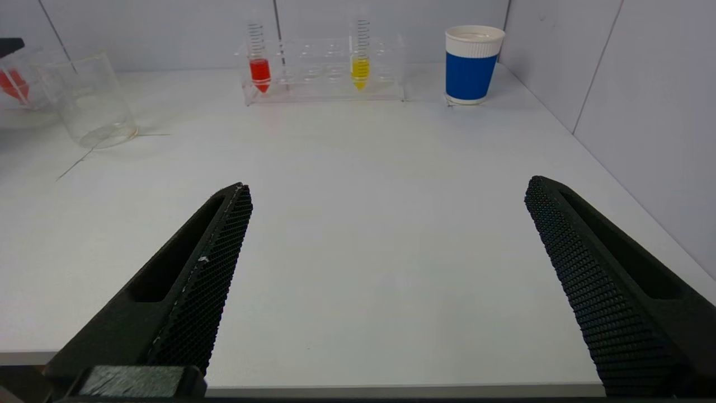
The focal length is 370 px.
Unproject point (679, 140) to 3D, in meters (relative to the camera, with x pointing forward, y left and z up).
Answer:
(0.291, -0.257, 0.053)

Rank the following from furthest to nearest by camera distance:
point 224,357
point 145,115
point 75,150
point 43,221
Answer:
point 145,115 → point 75,150 → point 43,221 → point 224,357

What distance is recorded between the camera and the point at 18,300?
267 millimetres

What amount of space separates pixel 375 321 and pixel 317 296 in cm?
4.6

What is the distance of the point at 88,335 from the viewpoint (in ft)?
0.230

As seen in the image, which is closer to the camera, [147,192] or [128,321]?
[128,321]

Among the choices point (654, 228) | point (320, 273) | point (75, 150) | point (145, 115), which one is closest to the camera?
point (320, 273)

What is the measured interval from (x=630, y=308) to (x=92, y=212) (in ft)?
1.360

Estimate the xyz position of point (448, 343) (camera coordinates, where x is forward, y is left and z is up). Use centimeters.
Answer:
(23.0, -5.5, -8.7)

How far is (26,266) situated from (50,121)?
0.330 meters

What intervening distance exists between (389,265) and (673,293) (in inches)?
8.40

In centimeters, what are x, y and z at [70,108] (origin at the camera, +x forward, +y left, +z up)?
(42.1, 33.8, 11.3)

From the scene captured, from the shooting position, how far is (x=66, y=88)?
0.405m

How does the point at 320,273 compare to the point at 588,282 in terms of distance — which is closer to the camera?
the point at 588,282

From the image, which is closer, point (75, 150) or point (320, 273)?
point (320, 273)

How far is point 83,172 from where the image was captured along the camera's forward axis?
40.5 centimetres

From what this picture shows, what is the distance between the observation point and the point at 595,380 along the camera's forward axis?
20.8 cm

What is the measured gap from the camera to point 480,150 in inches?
16.50

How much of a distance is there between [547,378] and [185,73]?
716 millimetres

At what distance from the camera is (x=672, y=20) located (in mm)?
294

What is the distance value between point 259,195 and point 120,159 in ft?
0.649

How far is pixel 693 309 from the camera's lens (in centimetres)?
7.2

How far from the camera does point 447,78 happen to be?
0.513 m
